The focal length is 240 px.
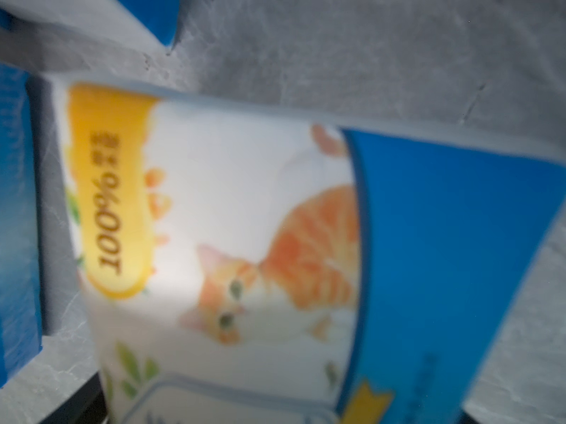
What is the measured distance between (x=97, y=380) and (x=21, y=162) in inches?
3.51

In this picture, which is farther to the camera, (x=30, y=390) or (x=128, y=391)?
(x=30, y=390)

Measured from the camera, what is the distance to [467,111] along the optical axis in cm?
9.6

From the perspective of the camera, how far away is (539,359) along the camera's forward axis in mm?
124

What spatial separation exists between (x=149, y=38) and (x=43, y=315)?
0.477 feet

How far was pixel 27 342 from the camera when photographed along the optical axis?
0.353ft

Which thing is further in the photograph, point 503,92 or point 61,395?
point 61,395

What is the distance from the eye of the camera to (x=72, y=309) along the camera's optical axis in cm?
11.8

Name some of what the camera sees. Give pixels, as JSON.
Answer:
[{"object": "cat pack", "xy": [257, 228]}]

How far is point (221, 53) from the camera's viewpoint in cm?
8.9

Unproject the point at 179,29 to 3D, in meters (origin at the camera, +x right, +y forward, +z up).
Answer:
(-0.040, 0.086, 0.065)

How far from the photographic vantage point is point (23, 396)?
5.27 inches

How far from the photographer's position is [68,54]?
0.087 m

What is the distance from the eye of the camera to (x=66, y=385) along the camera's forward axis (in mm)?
131

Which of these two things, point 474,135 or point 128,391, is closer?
point 128,391

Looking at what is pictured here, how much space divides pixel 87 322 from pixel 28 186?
7.2 centimetres

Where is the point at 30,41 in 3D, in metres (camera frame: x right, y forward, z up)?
(-0.103, 0.086, 0.065)

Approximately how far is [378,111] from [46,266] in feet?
0.560
